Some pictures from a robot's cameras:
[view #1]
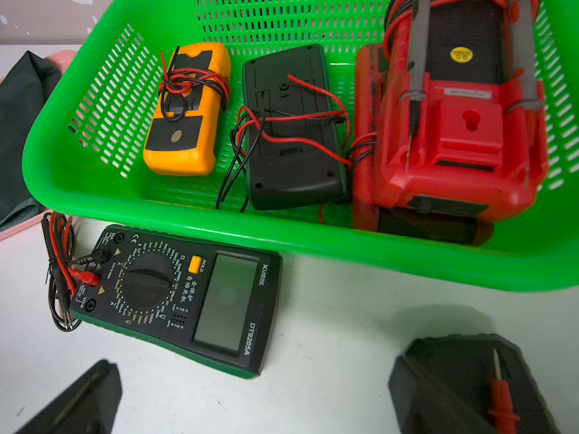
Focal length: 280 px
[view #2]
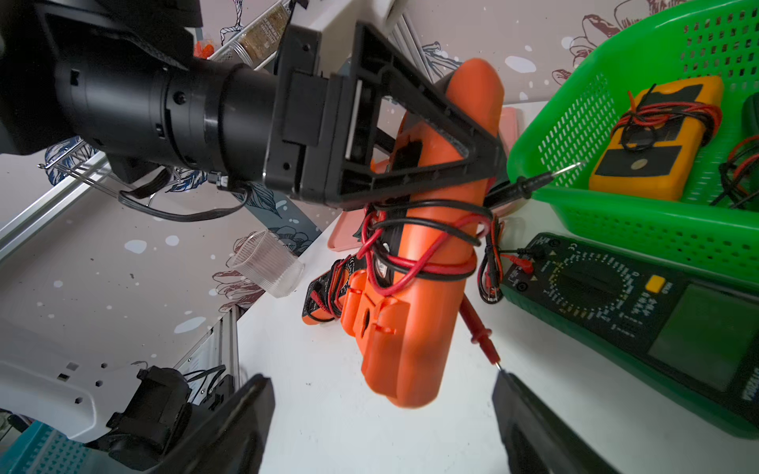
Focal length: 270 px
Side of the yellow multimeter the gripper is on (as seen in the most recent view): left
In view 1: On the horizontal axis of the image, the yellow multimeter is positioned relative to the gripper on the left.
